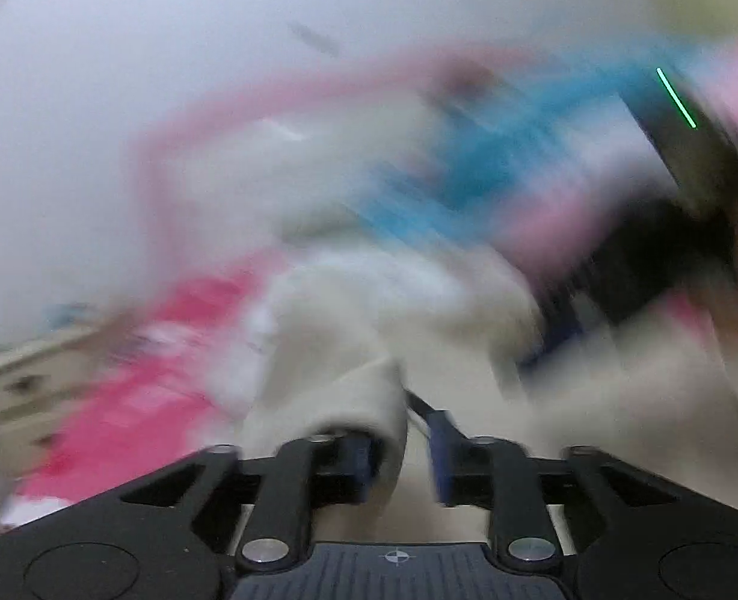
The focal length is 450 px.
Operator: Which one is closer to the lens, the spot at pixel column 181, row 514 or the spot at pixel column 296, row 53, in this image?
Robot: the spot at pixel column 181, row 514
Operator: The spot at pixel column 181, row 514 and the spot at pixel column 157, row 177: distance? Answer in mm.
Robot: 1154 mm
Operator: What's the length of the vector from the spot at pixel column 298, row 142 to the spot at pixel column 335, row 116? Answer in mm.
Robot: 120 mm
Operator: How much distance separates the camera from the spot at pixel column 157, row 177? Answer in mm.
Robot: 1038 mm
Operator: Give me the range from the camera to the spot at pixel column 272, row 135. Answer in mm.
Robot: 1074 mm
